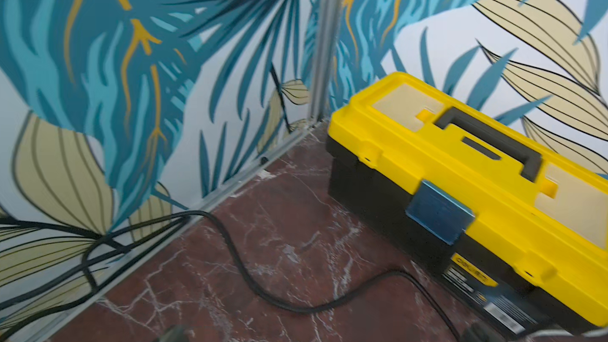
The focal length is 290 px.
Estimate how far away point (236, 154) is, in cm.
52.7
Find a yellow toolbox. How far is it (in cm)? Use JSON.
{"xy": [509, 222], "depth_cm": 29.4}
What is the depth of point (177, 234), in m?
0.406
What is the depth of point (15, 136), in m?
0.252
